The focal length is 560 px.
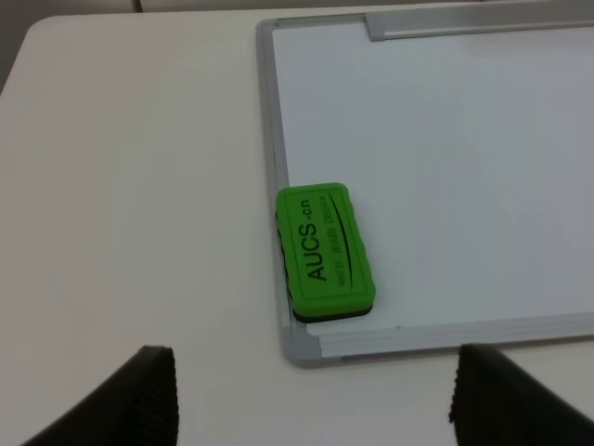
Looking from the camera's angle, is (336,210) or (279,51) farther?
(279,51)

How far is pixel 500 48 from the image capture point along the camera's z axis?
0.597 m

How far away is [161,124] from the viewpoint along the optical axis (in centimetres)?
53.4

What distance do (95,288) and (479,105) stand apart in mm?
386

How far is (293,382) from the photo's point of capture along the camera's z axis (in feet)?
1.249

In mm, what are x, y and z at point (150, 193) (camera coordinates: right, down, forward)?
(-131, -28, 486)

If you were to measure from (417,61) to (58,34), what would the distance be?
383 mm

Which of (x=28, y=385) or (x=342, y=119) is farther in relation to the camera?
(x=342, y=119)

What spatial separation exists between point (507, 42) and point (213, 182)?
0.352m

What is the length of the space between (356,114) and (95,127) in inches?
9.73

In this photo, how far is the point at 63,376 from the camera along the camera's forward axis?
38.4 centimetres

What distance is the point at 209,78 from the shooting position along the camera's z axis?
572 millimetres

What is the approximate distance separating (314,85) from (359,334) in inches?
10.81

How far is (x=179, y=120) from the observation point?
1.766 feet

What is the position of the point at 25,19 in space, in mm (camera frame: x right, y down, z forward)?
(-310, -231, 635)

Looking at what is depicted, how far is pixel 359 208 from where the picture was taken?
47.5cm

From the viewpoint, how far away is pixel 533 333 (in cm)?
40.3

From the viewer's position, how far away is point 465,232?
460 millimetres

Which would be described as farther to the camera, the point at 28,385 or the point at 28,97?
the point at 28,97

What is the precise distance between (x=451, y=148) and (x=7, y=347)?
1.294 ft

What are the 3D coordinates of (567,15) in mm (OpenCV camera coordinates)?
(295, -235, 632)
